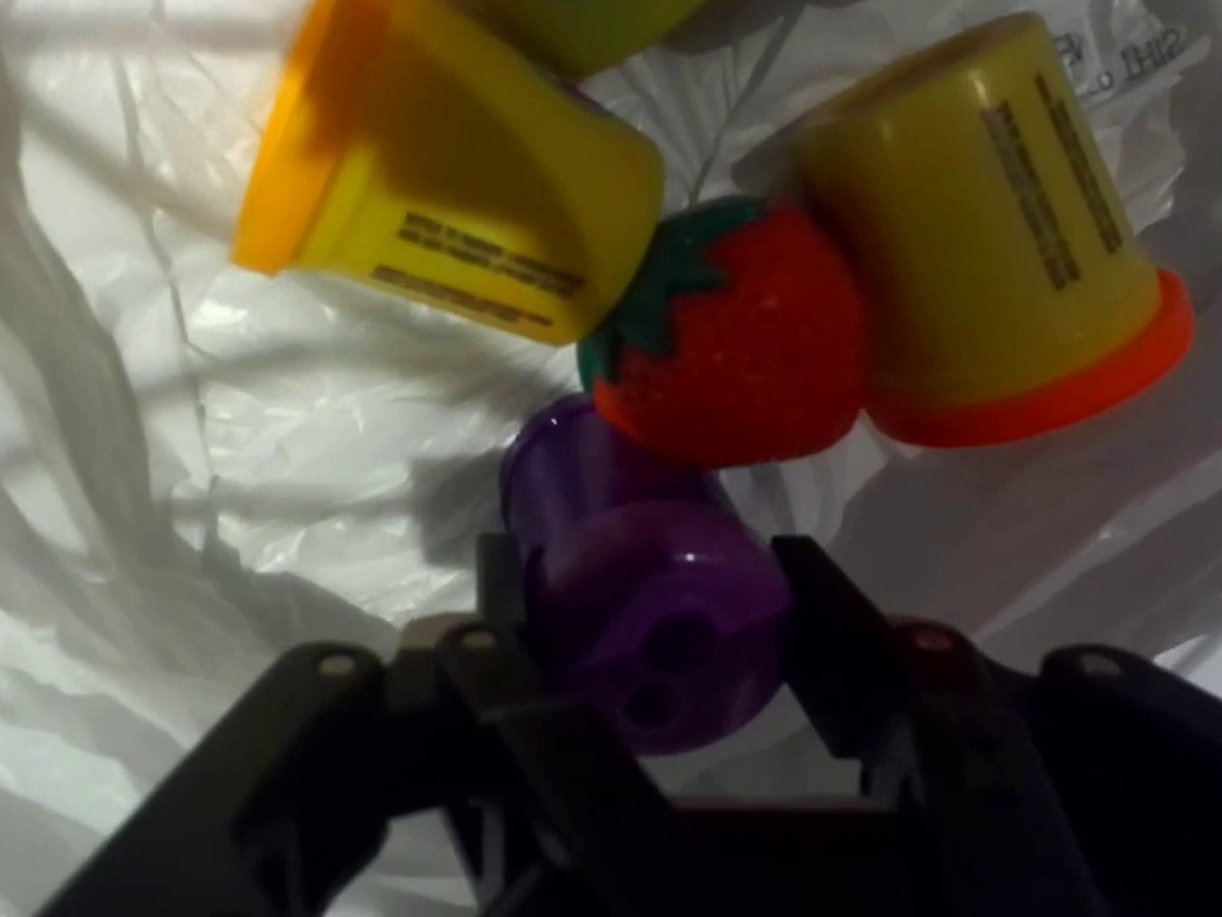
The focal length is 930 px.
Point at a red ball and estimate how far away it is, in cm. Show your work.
Position in the image: (755, 344)
Opposite edges: (667, 456), (821, 228)
Size in the image = √((821 - 667)² + (456 - 228)²) = 275 px
Real size ≈ 4.2 cm
Depth = focal length × real size / size in the image = 930 × 4.2 / 275 = 14.2 cm
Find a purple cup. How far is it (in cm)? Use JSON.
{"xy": [666, 624], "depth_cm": 14.0}
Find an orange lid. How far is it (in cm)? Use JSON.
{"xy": [309, 142], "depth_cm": 12.2}
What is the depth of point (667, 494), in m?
0.150
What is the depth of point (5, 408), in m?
0.156
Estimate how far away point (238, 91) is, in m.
0.160
